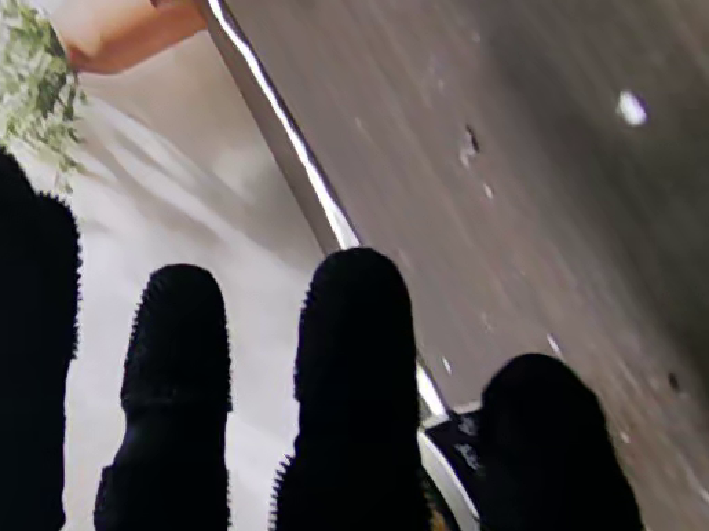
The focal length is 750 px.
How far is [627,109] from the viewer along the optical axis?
97 millimetres

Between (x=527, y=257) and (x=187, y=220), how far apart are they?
0.365 meters

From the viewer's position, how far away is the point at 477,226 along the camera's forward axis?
17.5 centimetres

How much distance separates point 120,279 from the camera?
485mm

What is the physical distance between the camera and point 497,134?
139mm

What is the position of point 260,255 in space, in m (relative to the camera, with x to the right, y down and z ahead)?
(-0.062, -0.006, 0.489)

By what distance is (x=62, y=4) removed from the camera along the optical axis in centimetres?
50.6

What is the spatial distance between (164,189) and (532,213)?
0.386 meters

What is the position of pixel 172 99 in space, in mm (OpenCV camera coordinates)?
(-124, -114, 504)

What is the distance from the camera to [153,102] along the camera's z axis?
0.503 meters

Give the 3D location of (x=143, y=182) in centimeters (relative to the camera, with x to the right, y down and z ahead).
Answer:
(-14.2, -5.6, 49.3)

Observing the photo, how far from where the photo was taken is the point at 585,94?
0.340 feet

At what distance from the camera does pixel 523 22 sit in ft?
0.360

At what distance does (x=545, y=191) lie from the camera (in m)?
0.132
